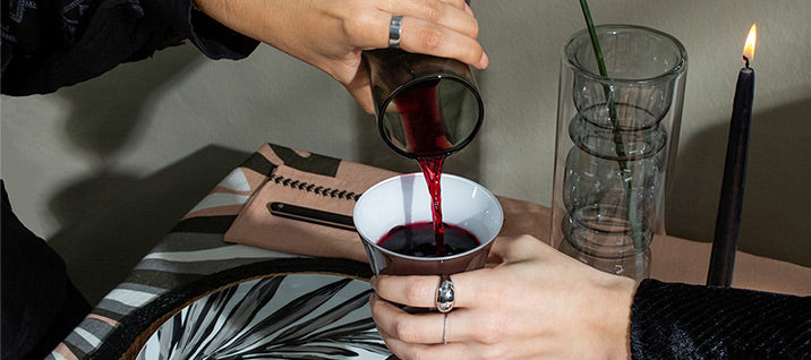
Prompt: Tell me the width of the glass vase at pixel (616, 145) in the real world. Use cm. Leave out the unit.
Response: 8.6

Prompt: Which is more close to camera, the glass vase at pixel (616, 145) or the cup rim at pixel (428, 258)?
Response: cup rim

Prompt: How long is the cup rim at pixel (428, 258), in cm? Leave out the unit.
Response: 9.2

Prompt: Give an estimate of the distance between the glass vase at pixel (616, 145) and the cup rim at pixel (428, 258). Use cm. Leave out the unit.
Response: 18.9

